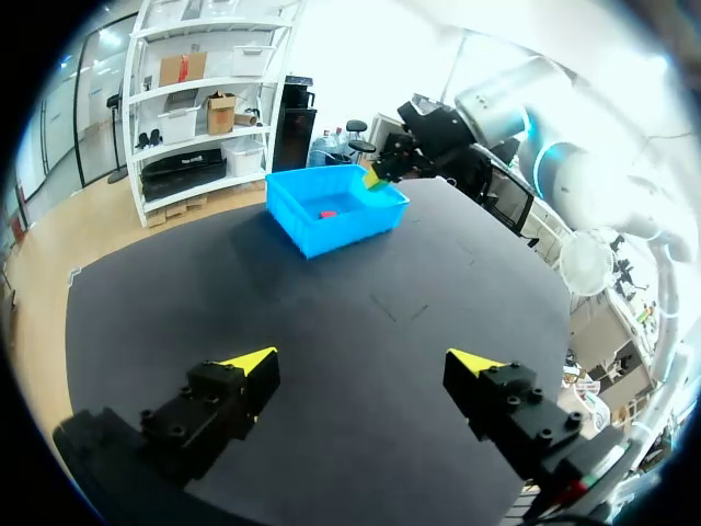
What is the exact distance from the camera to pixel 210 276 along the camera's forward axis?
0.275 metres

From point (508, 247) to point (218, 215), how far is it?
2.520 feet

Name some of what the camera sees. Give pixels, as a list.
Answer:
- box (334, 209)

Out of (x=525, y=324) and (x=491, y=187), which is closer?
(x=525, y=324)

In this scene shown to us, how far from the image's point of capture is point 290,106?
156.7cm

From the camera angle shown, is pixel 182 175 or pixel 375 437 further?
pixel 182 175

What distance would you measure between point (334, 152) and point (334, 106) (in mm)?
542

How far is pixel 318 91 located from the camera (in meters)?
1.726

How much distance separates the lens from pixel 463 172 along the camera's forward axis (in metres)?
1.637

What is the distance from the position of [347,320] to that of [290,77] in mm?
2092

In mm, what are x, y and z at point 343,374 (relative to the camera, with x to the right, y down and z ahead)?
(-20, 119, 239)

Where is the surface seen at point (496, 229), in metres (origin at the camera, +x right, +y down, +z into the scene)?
(0.457, -0.130, 0.673)

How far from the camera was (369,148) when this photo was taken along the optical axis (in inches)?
84.08

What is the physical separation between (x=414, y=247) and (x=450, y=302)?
5.40 inches

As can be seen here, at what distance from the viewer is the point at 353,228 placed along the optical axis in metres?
0.374

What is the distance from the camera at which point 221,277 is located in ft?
0.918

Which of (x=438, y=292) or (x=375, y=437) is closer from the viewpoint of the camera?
(x=375, y=437)

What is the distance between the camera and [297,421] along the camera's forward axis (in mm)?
188
